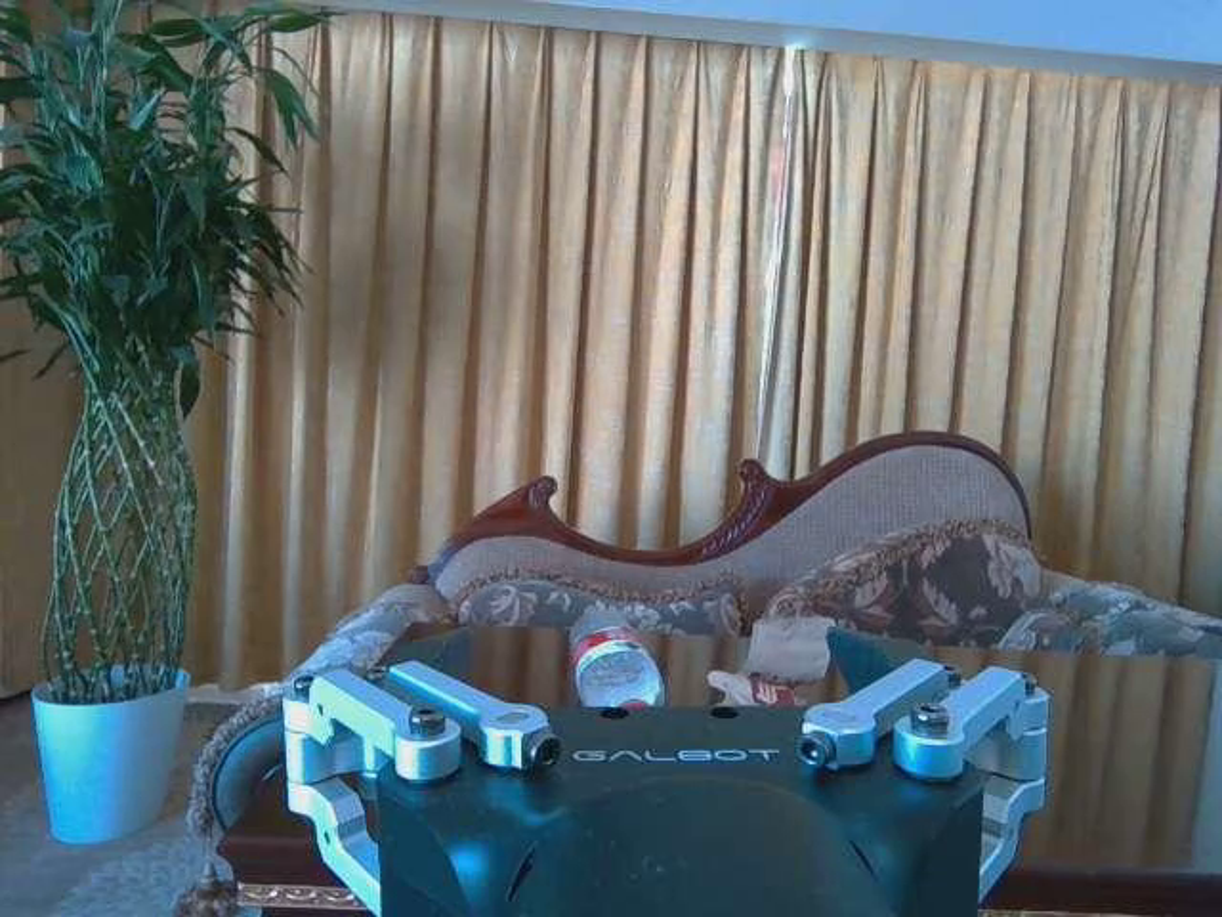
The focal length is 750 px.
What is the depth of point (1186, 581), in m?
2.678
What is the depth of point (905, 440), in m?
2.075
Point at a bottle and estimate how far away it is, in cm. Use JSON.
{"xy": [617, 673], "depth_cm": 61.9}
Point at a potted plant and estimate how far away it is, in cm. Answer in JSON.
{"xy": [138, 243], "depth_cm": 170.3}
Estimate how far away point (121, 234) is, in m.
1.675
